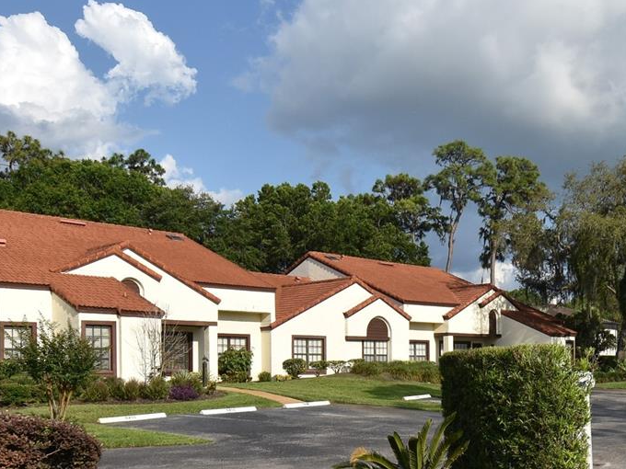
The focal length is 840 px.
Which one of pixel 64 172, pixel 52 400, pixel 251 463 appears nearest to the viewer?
pixel 251 463

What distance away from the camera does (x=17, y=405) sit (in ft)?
78.8

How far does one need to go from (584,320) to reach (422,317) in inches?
426

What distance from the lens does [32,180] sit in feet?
181

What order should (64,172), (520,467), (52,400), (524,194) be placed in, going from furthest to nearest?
(524,194) → (64,172) → (52,400) → (520,467)

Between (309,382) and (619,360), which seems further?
(619,360)

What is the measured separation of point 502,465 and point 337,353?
31484mm

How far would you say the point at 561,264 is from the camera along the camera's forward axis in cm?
4479

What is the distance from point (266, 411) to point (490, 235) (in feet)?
151

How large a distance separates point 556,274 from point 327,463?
33.8 metres

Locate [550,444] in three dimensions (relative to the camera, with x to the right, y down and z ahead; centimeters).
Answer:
(238, 210, 851)

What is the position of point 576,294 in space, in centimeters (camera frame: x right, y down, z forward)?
(1390, 319, 4515)

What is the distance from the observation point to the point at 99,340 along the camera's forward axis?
29.4 m

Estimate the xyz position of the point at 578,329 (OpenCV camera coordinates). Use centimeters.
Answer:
(1537, 553, 4953)

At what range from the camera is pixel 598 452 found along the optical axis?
1560 centimetres

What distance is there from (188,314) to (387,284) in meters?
15.1

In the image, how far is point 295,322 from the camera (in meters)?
38.7

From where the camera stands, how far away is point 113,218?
54.1 metres

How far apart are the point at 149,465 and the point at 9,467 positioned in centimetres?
650

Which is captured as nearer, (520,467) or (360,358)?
(520,467)

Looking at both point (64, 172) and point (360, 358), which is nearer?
point (360, 358)

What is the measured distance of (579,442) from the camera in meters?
8.68

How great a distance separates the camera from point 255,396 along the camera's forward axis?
27881 millimetres
